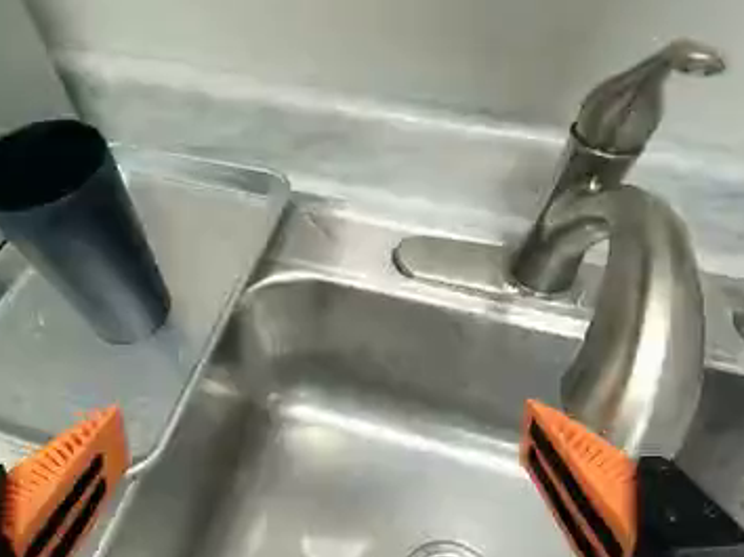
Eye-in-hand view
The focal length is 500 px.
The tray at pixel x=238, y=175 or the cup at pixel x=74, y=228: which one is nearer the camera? The cup is nearer the lens.
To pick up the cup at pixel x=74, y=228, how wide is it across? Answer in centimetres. About 8.1 centimetres across.
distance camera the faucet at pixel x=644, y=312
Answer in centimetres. Roughly 20.4 centimetres from the viewpoint.
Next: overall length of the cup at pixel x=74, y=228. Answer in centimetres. That's around 17.6 centimetres.
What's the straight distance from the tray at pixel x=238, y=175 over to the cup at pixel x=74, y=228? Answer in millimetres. Roughly 241 millimetres in a straight line.
